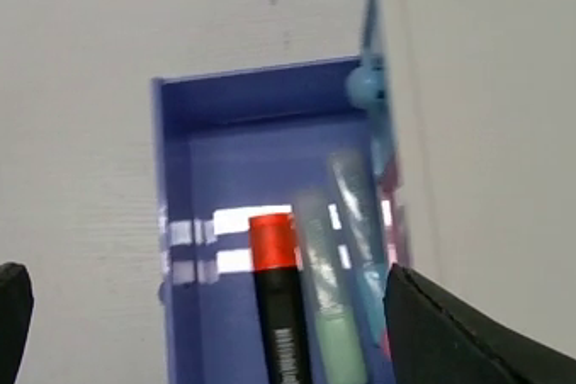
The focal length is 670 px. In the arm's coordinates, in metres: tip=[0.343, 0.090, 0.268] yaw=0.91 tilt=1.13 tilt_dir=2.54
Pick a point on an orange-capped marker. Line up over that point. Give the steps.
Orange-capped marker: pixel (279, 325)
Where the gripper would land: (276, 335)
Offset right in the image: about 0.002 m
Offset up in the image: about 0.005 m
Image right, in the arm's axes = (cos(yaw), sin(yaw)) = (cos(0.91), sin(0.91)) = (0.614, 0.790)
Image up, in the arm's axes = (-sin(yaw), cos(yaw)) = (-0.790, 0.614)
Move = offset right * image right + offset up * image up = 0.002 * (0.614, 0.790) + 0.005 * (-0.790, 0.614) = (-0.003, 0.005) m
Target = tip + move = (0.343, 0.090) + (-0.003, 0.005) = (0.340, 0.095) m
Distance to move = sqrt((-0.003)^2 + 0.005^2) = 0.006 m
Lined up already (within 0.02 m)? 0.006 < 0.02, so yes
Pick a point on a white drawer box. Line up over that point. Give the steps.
White drawer box: pixel (575, 131)
Where the gripper would land: (276, 335)
Offset right in the image: about 0.120 m
Offset up in the image: about 0.065 m
Image right, in the arm's axes = (cos(yaw), sin(yaw)) = (cos(0.91), sin(0.91)) = (0.614, 0.790)
Image up, in the arm's axes = (-sin(yaw), cos(yaw)) = (-0.790, 0.614)
Move = offset right * image right + offset up * image up = 0.120 * (0.614, 0.790) + 0.065 * (-0.790, 0.614) = (0.022, 0.135) m
Target = tip + move = (0.343, 0.090) + (0.022, 0.135) = (0.365, 0.225) m
Distance to move = sqrt(0.022^2 + 0.135^2) = 0.137 m
Lined up already (within 0.02 m)? 0.137 >= 0.02, so no
